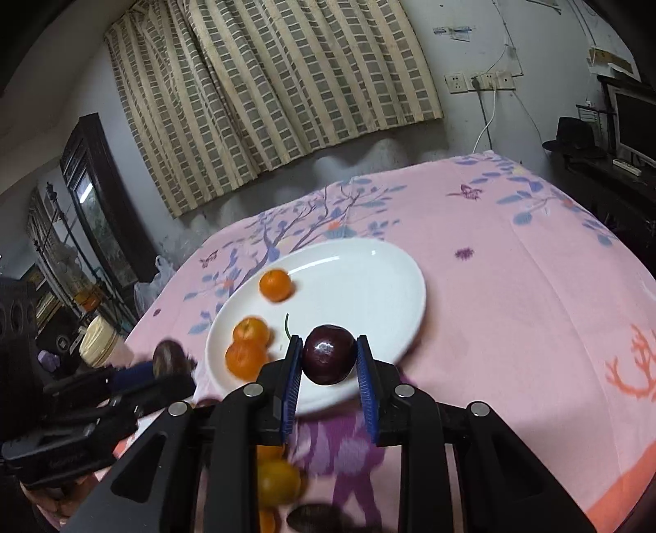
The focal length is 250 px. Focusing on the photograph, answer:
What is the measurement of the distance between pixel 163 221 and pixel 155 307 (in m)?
1.118

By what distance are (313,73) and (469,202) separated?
2.618 ft

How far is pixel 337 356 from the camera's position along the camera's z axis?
109 mm

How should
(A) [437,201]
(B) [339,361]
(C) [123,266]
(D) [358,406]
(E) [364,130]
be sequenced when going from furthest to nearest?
1. (C) [123,266]
2. (E) [364,130]
3. (A) [437,201]
4. (D) [358,406]
5. (B) [339,361]

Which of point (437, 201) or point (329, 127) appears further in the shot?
point (329, 127)

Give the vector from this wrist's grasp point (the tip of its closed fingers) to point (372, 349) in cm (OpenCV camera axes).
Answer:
(3.8, 2.8, 9.4)

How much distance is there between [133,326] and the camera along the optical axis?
1.708 metres

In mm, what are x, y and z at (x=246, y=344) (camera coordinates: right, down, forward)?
(-81, 64, 233)

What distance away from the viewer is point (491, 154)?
47.6 centimetres

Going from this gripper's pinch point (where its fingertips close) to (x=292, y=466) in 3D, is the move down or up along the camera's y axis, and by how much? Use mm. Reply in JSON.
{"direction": "down", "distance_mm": 98}

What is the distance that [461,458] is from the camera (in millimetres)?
57

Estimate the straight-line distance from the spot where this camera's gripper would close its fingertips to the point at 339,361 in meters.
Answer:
0.021

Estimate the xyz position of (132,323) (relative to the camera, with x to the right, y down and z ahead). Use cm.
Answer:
(-172.8, 38.5, 169.8)

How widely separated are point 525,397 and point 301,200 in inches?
25.83

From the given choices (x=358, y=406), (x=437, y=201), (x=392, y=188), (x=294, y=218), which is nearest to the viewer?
(x=358, y=406)

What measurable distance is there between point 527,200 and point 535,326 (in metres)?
0.238

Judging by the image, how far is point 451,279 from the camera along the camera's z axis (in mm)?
254

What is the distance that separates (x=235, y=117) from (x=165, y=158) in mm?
529

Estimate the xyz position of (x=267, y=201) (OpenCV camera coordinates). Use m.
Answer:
(-0.303, -0.380, 1.167)

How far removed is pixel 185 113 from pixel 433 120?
42.09 inches

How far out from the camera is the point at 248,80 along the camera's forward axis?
28.12 inches

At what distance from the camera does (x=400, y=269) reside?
275mm

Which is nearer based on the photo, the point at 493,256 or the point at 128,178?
the point at 493,256

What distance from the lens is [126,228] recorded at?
3.929 feet

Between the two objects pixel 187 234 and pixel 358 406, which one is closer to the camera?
pixel 358 406

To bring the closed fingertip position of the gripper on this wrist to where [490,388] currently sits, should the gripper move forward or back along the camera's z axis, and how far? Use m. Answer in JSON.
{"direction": "forward", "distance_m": 0.020}

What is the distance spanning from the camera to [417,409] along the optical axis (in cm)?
7.1
